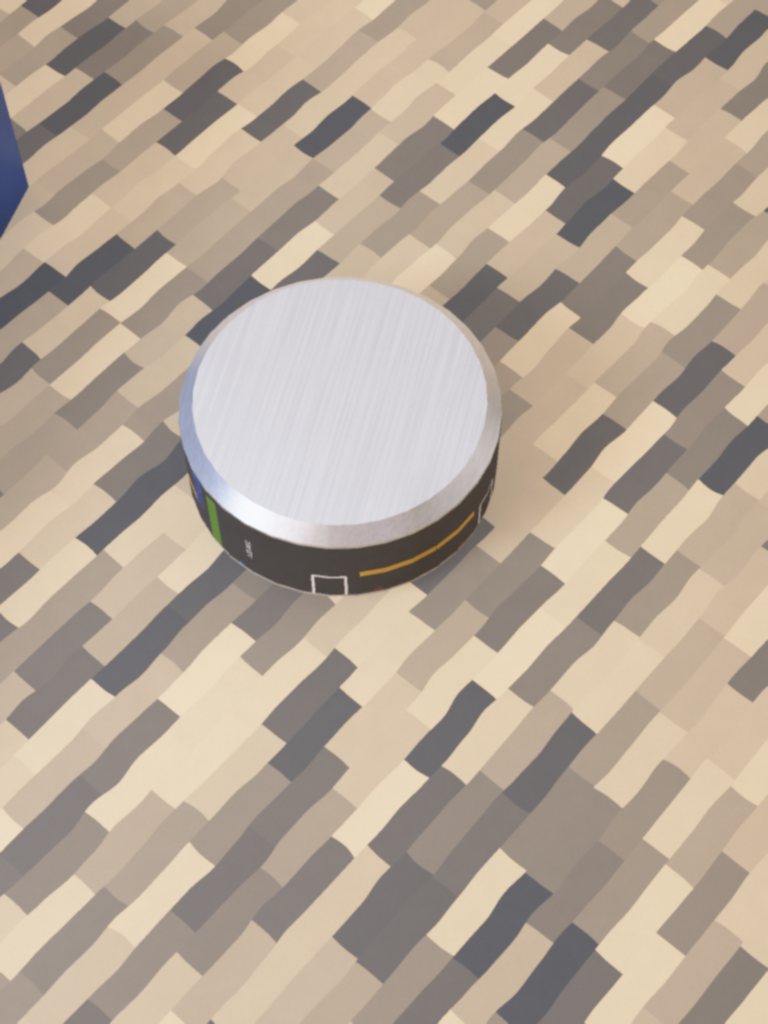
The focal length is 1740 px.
The spot at pixel (x=418, y=512) lies at roughly 44 centimeters from the camera.
The can @ (x=341, y=435) has a depth from the camera of 45 centimeters.
Measured from the camera, the spot at pixel (x=605, y=221) is 53 centimeters away.
Measured from the camera, the spot at pixel (x=55, y=9) is 57 centimeters away.
From the camera's viewpoint, the farther of the spot at pixel (x=38, y=917) and the spot at pixel (x=485, y=93) is the spot at pixel (x=485, y=93).
